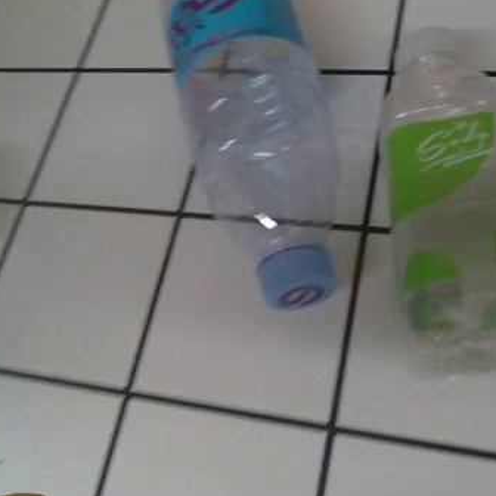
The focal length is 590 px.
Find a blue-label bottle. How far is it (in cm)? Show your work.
Location: (251, 138)
Opposite edges: (190, 142), (330, 113)
Size in pixels = sqrt((330 - 190)^2 + (142 - 113)^2) = 143 px
Real size ≈ 6.6 cm
Distance from the camera = focal length * real size / size in pixels = 590 * 6.6 / 143 = 27.2 cm
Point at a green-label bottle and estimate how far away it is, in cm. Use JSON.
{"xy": [464, 200], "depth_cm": 22.0}
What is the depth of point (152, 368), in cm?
28.3
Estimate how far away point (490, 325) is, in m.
0.22
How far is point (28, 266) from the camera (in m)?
0.32
